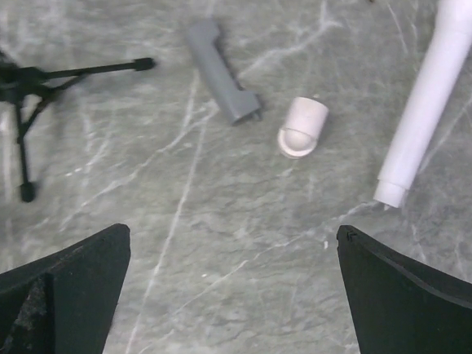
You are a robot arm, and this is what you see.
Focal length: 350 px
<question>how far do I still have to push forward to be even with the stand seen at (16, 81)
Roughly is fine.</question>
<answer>19 cm</answer>
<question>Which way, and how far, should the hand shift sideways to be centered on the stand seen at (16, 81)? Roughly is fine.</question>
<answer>Left 20 cm</answer>
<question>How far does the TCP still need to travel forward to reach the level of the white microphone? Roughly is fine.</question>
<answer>23 cm</answer>
